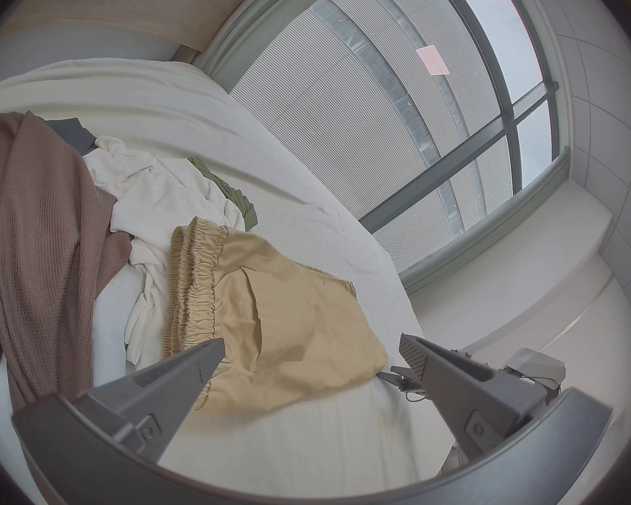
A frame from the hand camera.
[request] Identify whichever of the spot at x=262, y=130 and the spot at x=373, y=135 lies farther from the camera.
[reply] the spot at x=373, y=135
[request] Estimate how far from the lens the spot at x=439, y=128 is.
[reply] approx. 1061 mm
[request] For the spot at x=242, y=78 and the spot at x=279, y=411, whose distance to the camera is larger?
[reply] the spot at x=242, y=78
